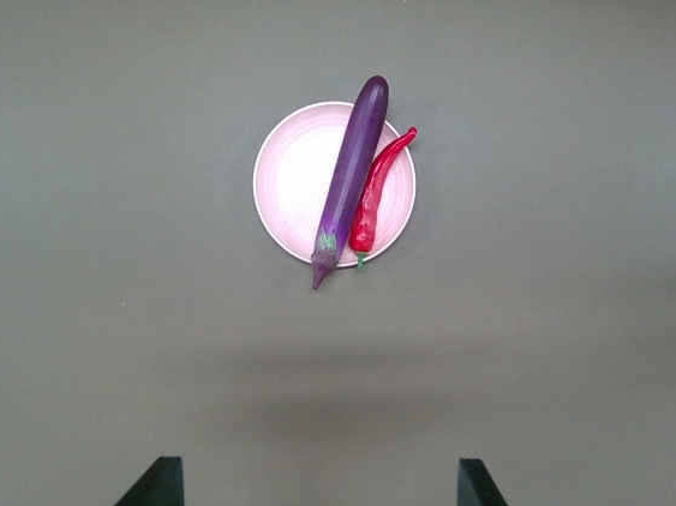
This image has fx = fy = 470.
Operator: What about the purple eggplant located at x=368, y=114, within 20 cm of the jaw tips?
Robot: no
Operator: Does the chili pepper located at x=365, y=218 appear on the left or right relative to the tool tip?
Robot: right
Operator: Given the gripper's current pointing direction, how far ahead of the fingertips is the chili pepper located at x=365, y=218, in centimetres? No need to be exact.
Robot: approximately 41 cm
Operator: in gripper-cam coordinates, is the chili pepper located at x=365, y=218 an up move or a down move?
Robot: up
